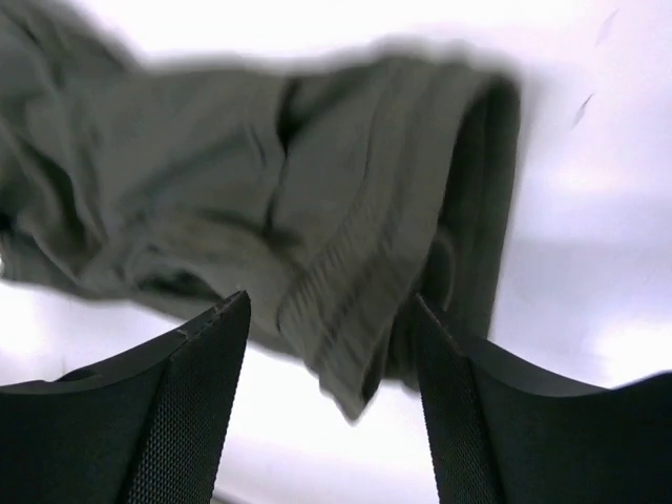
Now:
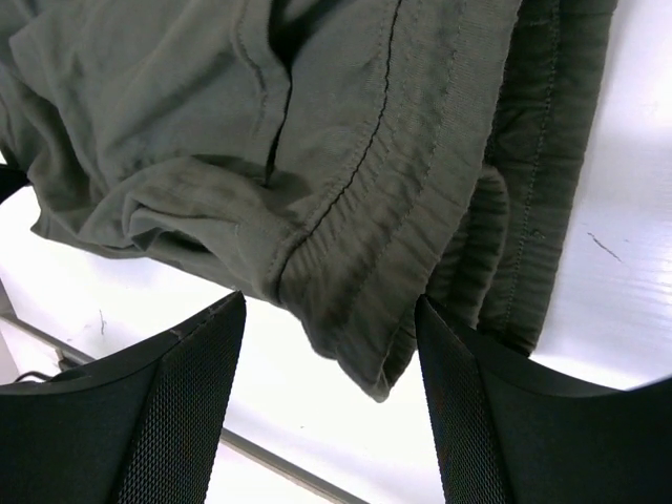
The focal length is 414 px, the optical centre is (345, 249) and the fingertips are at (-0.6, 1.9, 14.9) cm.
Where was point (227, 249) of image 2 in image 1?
[231, 285]
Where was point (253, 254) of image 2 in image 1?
[257, 289]
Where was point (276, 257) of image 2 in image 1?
[278, 292]
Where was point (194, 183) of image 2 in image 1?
[205, 232]
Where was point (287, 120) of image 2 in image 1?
[282, 187]
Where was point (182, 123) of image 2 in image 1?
[187, 185]
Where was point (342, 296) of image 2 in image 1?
[333, 322]
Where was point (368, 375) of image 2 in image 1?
[351, 384]
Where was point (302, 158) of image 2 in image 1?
[297, 216]
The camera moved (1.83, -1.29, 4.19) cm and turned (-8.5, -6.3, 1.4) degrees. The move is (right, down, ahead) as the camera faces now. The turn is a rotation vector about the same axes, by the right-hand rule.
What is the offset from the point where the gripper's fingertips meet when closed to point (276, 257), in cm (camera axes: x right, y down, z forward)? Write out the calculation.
Match in image 1: (278, 292)
Lens distortion: small
Corrected for the turn = (278, 292) rotated by (8.5, 6.3, -1.4) degrees = (325, 231)
Parallax in x = 325 − 276 = 49 px
Pixels from centre = 325 − 345 = -20 px
Depth = (focal length × move right − pixels from centre × move ahead) ÷ parallax = (414 × 1.83 − (-20) × 4.19) ÷ 49 = (757.62 − (-83.8)) ÷ 49 = 841.42 ÷ 49 = 17.2 cm
Right of the camera = (x − centre x) × depth ÷ focal length = (276 − 345) × 17.2 ÷ 414 = -2.9 cm
Down from the camera = (y − centre y) × depth ÷ focal length = (257 − 249) × 17.2 ÷ 414 = 0.3 cm
From the fingertips = (right, down, depth) − fingertips = (-2.9, 0.3, 17.2) − (-0.6, 1.9, 14.9) = (-2.3, -1.6, 2.3) cm
Would the fingertips close on that exact spot? no
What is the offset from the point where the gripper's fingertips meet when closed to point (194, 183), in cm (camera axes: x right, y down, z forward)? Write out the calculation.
Match in image 1: (205, 232)
Lens distortion: small
Corrected for the turn = (205, 232) rotated by (8.5, 6.3, -1.4) degrees = (251, 174)
Parallax in x = 251 − 194 = 57 px
Pixels from centre = 251 − 345 = -94 px
Depth = (focal length × move right − pixels from centre × move ahead) ÷ parallax = (414 × 1.83 − (-94) × 4.19) ÷ 57 = (757.62 − (-393.86)) ÷ 57 = 1151.48 ÷ 57 = 20.2 cm
Right of the camera = (x − centre x) × depth ÷ focal length = (194 − 345) × 20.2 ÷ 414 = -7.4 cm
Down from the camera = (y − centre y) × depth ÷ focal length = (183 − 249) × 20.2 ÷ 414 = -3.2 cm
From the fingertips = (right, down, depth) − fingertips = (-7.4, -3.2, 20.2) − (-0.6, 1.9, 14.9) = (-6.8, -5.1, 5.3) cm
Would the fingertips close on that exact spot? no
